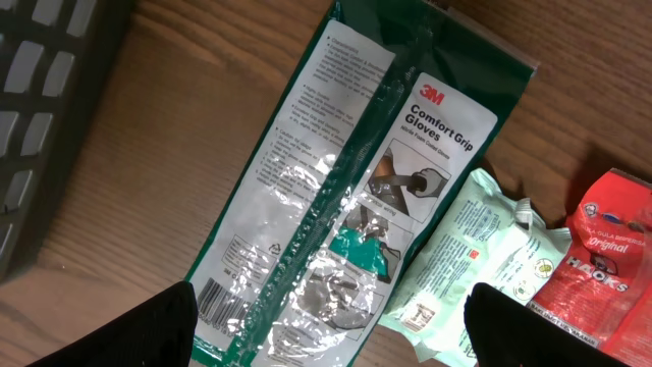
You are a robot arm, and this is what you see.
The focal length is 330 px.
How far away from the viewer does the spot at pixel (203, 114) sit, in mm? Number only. 234
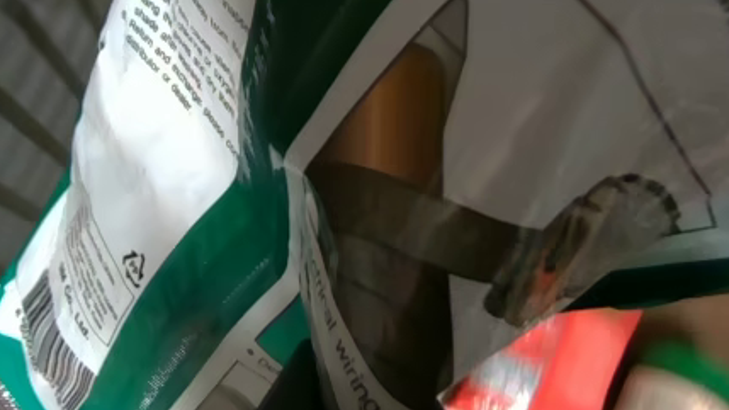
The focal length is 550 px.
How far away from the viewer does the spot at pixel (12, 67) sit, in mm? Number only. 248
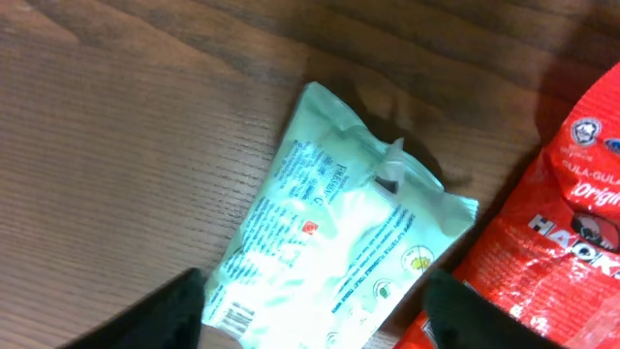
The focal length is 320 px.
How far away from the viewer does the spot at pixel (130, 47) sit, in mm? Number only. 134
